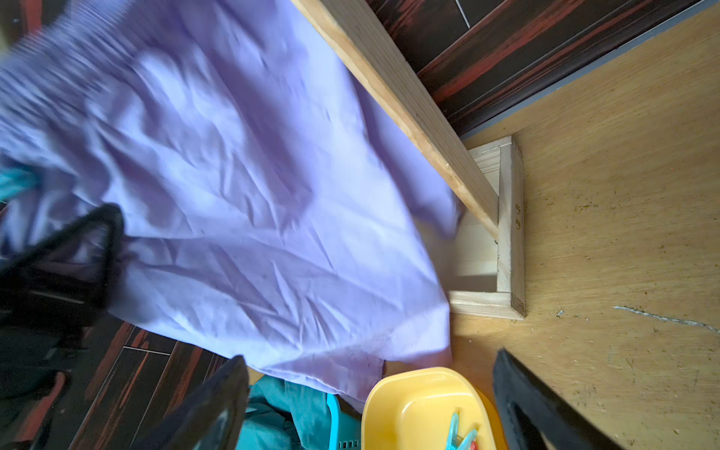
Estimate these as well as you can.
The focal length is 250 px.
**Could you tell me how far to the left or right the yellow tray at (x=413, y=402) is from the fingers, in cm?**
6.5 cm to the right

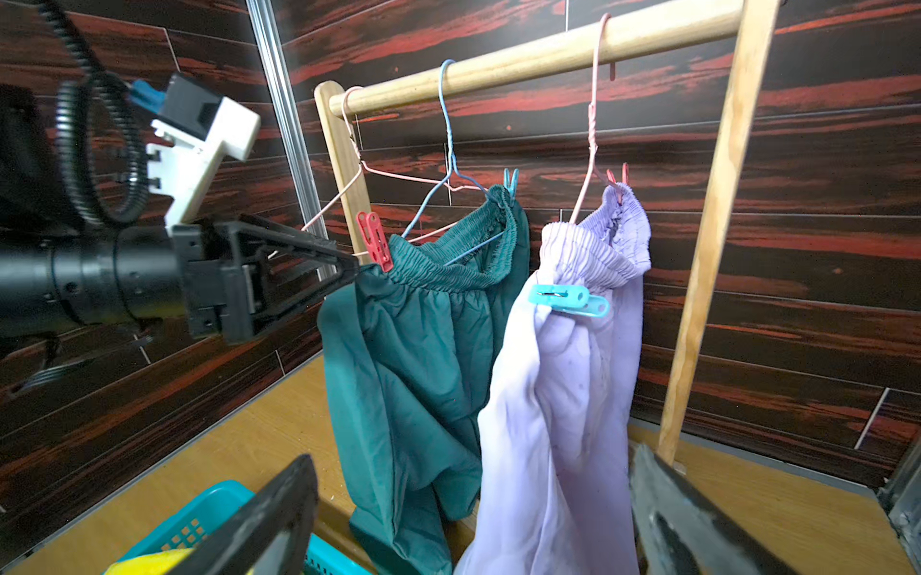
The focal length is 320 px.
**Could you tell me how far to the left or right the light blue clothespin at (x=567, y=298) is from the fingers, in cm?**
6.1 cm to the right

